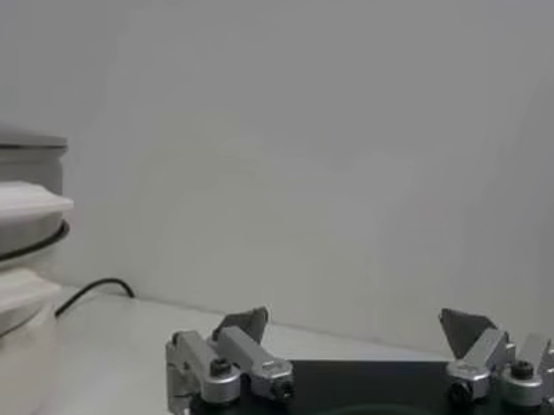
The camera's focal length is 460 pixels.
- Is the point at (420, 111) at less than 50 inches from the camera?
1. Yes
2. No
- 1. Yes
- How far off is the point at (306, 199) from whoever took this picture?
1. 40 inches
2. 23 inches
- 2. 23 inches
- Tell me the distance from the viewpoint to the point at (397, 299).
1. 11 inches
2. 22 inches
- 2. 22 inches
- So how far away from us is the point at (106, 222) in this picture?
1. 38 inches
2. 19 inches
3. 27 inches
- 3. 27 inches
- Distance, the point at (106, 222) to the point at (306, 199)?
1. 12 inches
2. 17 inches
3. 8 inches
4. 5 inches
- 1. 12 inches
